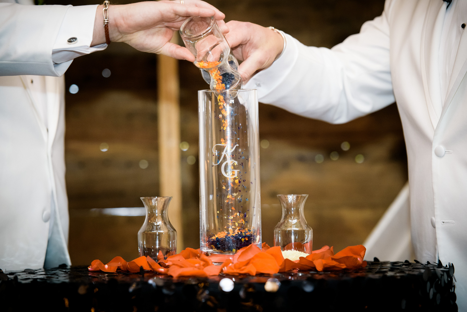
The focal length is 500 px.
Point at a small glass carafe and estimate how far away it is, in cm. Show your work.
Location: (211, 53)
Opposite edges: (190, 17), (232, 88)
Apparent size = sqrt((232 - 190)^2 + (88 - 17)^2) = 82 px
Real size ≈ 12.0 cm
Distance from the camera = focal length * real size / apparent size = 500 * 12.0 / 82 = 73.2 cm
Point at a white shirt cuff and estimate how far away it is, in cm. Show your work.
Location: (274, 70)
Opposite edges: (257, 97), (296, 45)
Apparent size = sqrt((296 - 257)^2 + (97 - 45)^2) = 65 px
Real size ≈ 12.0 cm
Distance from the camera = focal length * real size / apparent size = 500 * 12.0 / 65 = 92.3 cm
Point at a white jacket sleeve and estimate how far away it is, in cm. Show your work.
Location: (331, 76)
Opposite edges: (246, 86), (389, 62)
Apparent size = sqrt((389 - 246)^2 + (86 - 62)^2) = 145 px
Real size ≈ 28.7 cm
Distance from the camera = focal length * real size / apparent size = 500 * 28.7 / 145 = 99.0 cm
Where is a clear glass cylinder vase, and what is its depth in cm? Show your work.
Location: (228, 170)
Opposite edges: (227, 90), (230, 254)
Apparent size = sqrt((230 - 227)^2 + (254 - 90)^2) = 164 px
Real size ≈ 22.7 cm
Distance from the camera = focal length * real size / apparent size = 500 * 22.7 / 164 = 69.2 cm
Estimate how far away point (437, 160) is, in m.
0.776
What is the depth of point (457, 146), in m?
0.762
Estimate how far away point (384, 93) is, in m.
1.027
